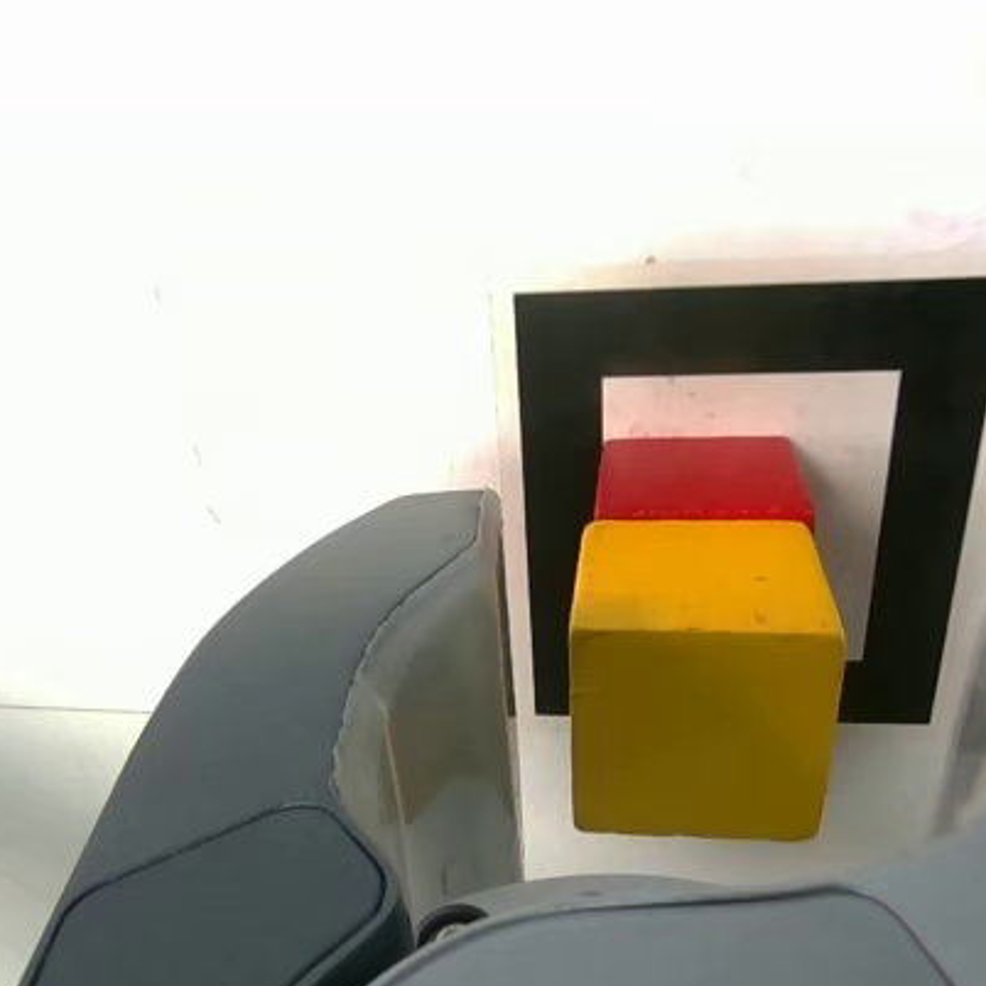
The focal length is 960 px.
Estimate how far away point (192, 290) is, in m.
0.209
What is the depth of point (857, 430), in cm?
20.3
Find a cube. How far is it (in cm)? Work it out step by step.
Pixel: (651, 477)
Endpoints: (598, 474), (804, 483)
Size in the image = √((804 − 598)² + (483 − 474)²) = 206 px
Real size ≈ 4.0 cm
Depth = focal length × real size ÷ size in the image = 960 × 4.0 ÷ 206 = 18.6 cm
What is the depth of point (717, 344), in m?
0.199
